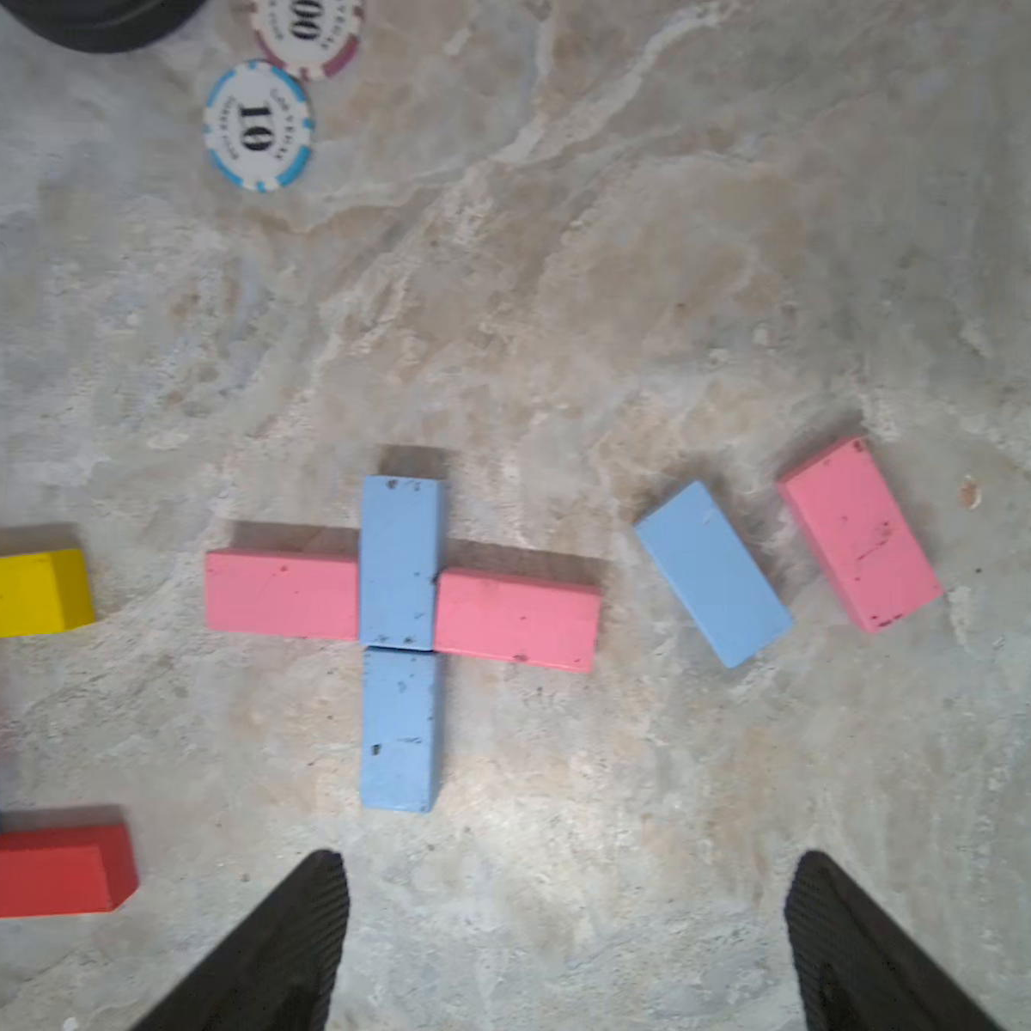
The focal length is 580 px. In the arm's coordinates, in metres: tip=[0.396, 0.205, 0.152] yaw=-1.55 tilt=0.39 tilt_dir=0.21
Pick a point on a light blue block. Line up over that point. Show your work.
Light blue block: at (399, 674)
Going straight down, the gripper lands at: (590, 662)
Error right in the image ≈ -0.073 m
Error up in the image ≈ -0.006 m
Image right, in the arm's axes = (cos(yaw), sin(yaw)) = (cos(-1.55), sin(-1.55)) = (0.021, -1.000)
Image up, in the arm's axes = (-sin(yaw), cos(yaw)) = (1.000, 0.021)
Move = error right × image right + error up × image up = -0.073 × (0.021, -1.000) + (-0.006) × (1.000, 0.021) = (-0.008, 0.073) m
New position = tip + move = (0.396, 0.205) + (-0.008, 0.073) = (0.388, 0.278) m
Length of the move = √((-0.008)² + 0.073²) = 0.073 m
Lined up before moving (within 0.02 m)? 0.073 ≥ 0.02, so no
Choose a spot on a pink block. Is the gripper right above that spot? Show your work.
Pink block: at (835, 491)
Going straight down, the gripper lands at: (590, 662)
Error right in the image ≈ 0.085 m
Error up in the image ≈ 0.059 m
Image right, in the arm's axes = (cos(yaw), sin(yaw)) = (cos(-1.55), sin(-1.55)) = (0.021, -1.000)
Image up, in the arm's axes = (-sin(yaw), cos(yaw)) = (1.000, 0.021)
Move = error right × image right + error up × image up = 0.085 × (0.021, -1.000) + 0.059 × (1.000, 0.021) = (0.061, -0.084) m
New position = tip + move = (0.396, 0.205) + (0.061, -0.084) = (0.457, 0.121) m
Length of the move = √(0.061² + (-0.084)²) = 0.104 m
Lined up (within 0.02 m)? 0.104 ≥ 0.02, so no
